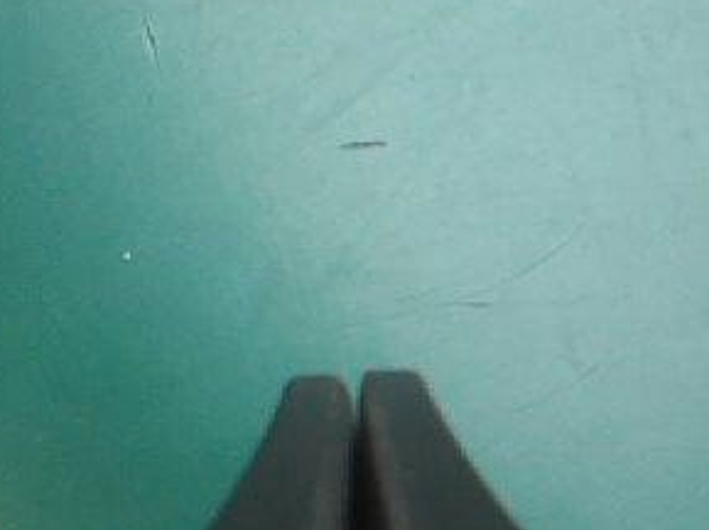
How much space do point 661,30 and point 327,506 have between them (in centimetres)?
17.2

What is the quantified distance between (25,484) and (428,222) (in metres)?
0.087

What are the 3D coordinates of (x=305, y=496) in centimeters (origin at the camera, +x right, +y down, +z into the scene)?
(-0.4, 1.7, 9.3)

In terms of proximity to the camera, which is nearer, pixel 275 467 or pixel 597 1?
pixel 275 467

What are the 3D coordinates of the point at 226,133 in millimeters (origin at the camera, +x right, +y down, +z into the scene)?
(-25, -25, 232)

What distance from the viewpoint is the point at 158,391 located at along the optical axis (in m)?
0.226

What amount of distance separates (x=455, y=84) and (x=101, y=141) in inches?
2.72

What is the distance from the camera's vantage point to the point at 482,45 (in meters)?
0.236

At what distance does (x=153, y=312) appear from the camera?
227 mm

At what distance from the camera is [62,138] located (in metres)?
0.230

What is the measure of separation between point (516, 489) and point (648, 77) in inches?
3.29

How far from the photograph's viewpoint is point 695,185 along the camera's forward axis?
0.773 ft

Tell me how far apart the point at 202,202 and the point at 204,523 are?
0.192ft

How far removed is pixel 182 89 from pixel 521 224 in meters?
0.070

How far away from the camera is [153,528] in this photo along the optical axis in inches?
8.82

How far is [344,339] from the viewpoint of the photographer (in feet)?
0.751

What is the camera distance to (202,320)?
228 millimetres

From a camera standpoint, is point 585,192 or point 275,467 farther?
point 585,192

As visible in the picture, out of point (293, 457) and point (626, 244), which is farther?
point (626, 244)

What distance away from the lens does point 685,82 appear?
0.780 ft

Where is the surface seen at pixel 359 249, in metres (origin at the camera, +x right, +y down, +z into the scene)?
(0.001, -0.003, 0.231)
